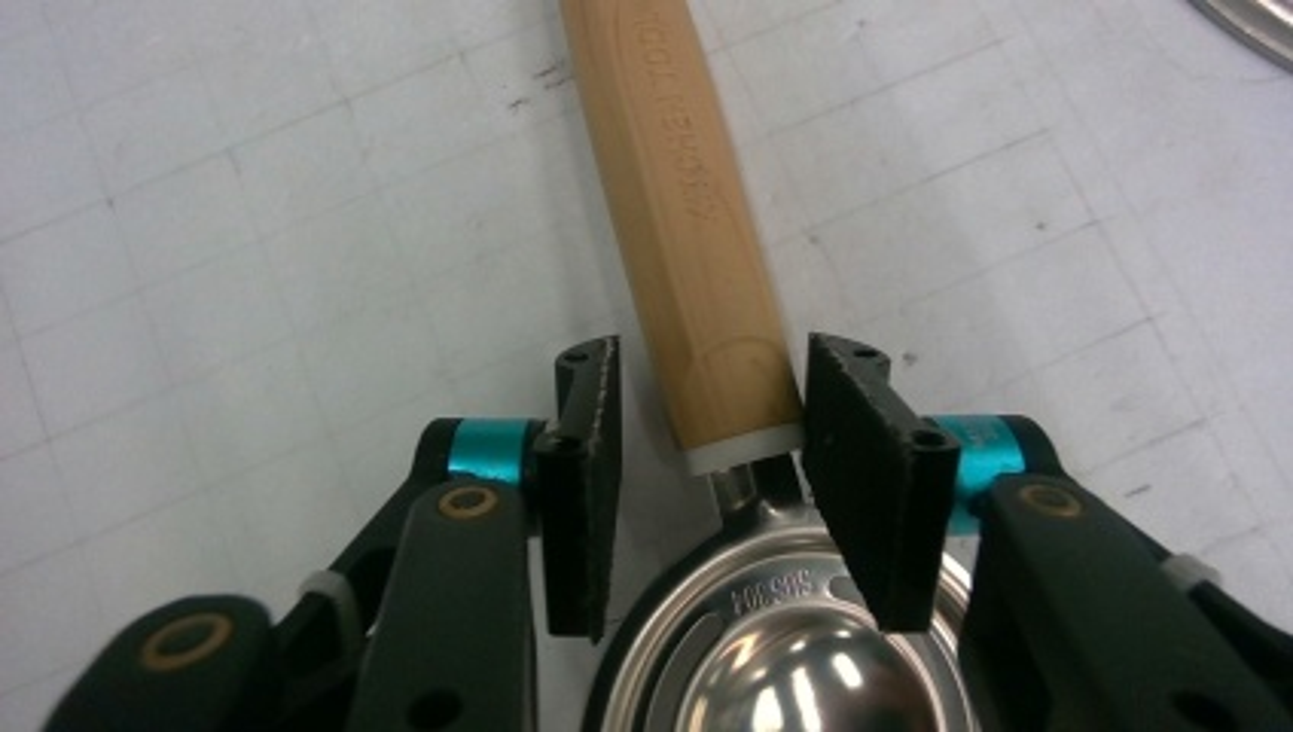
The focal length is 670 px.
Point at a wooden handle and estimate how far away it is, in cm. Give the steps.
Position in the image: (663, 144)
Edge pixels: (621, 241), (745, 207)
Apparent size = √((745 - 621)² + (241 - 207)²) = 129 px
Real size ≈ 1.8 cm
Depth = focal length · real size / apparent size = 670 · 1.8 / 129 = 9.3 cm
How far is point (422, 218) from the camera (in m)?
0.122
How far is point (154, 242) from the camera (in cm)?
12.3
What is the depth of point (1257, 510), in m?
0.112
